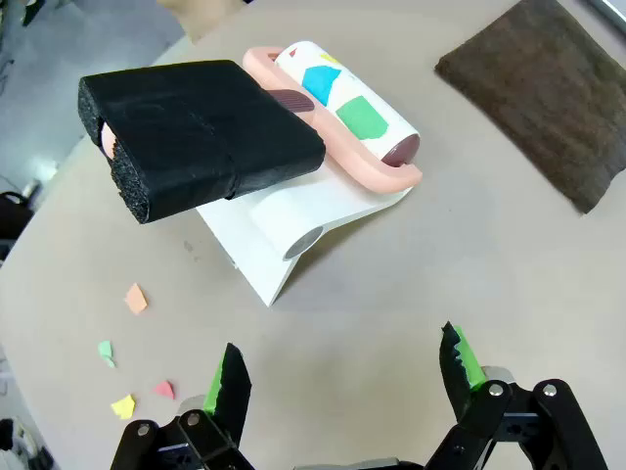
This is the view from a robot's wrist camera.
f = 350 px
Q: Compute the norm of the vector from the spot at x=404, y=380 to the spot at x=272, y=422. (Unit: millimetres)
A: 99mm
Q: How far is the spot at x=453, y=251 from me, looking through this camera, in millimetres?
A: 229mm
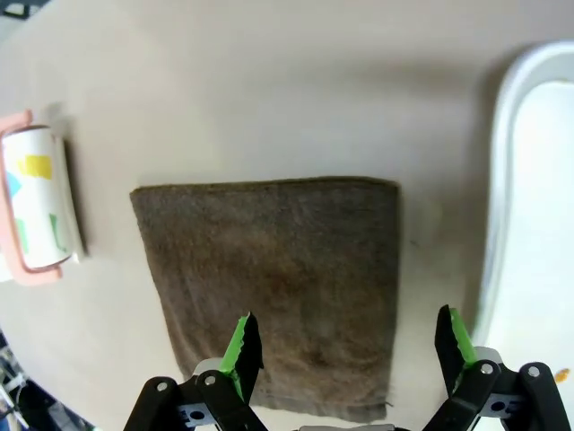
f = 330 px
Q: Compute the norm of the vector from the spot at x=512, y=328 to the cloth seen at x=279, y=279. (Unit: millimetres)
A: 135mm
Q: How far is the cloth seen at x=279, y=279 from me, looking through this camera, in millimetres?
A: 177mm
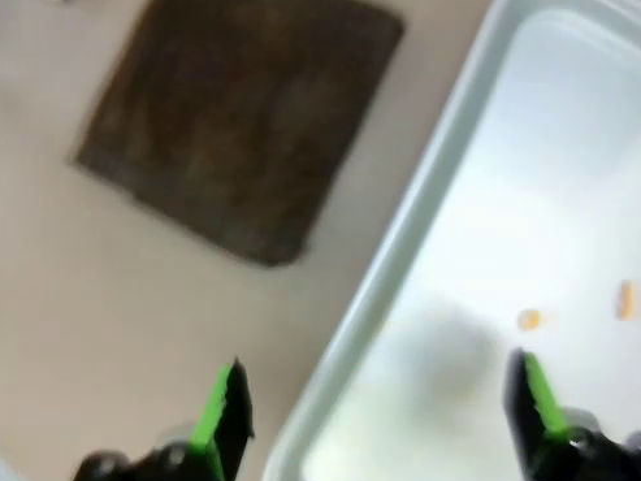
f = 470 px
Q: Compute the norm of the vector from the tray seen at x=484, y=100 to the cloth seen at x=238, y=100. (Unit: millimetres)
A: 133mm
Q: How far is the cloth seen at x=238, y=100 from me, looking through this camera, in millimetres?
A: 251mm
